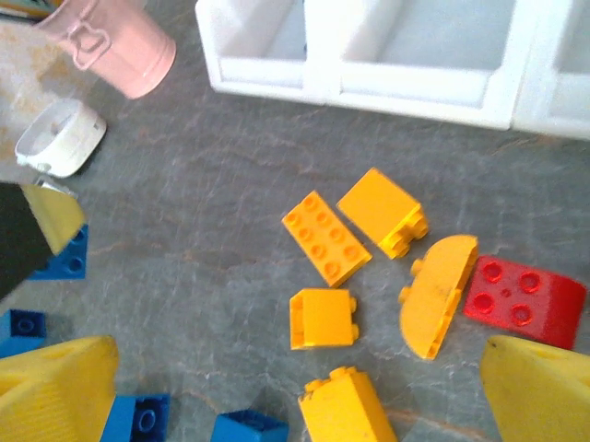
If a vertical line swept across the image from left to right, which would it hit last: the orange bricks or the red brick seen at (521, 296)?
the red brick
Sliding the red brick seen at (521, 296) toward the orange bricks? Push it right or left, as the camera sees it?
left
